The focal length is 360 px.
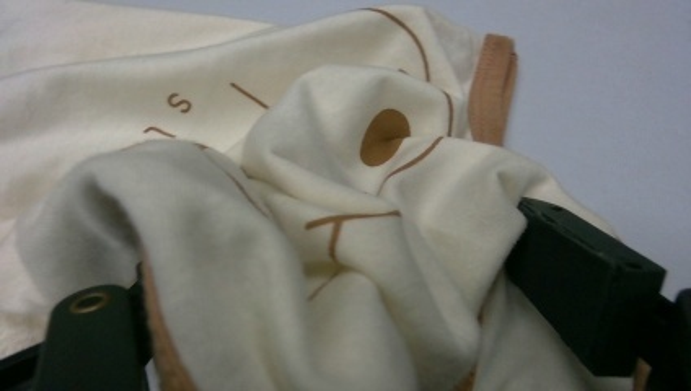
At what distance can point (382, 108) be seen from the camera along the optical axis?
101 millimetres

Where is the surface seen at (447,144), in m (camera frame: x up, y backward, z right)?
(0.014, -0.095, 0.027)

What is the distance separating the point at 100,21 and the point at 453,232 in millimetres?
164

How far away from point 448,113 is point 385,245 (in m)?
0.053

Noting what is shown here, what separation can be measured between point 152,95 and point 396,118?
8.1 cm

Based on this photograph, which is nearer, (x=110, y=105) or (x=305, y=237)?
(x=305, y=237)

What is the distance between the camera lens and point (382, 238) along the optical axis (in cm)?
7.6

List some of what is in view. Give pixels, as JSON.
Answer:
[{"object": "bunched fabric", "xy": [326, 245]}]

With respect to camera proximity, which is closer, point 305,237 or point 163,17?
point 305,237

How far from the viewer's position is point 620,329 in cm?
6.2

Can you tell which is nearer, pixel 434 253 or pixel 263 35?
pixel 434 253

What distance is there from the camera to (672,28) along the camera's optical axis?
0.490ft

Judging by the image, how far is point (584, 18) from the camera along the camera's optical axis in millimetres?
156

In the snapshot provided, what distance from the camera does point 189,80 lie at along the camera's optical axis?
11.7cm

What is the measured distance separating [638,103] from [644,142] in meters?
0.019

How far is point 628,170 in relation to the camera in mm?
116

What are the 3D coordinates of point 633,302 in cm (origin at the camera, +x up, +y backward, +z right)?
(-1.9, -6.1, 5.0)

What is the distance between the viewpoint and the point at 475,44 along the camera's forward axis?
0.133 m
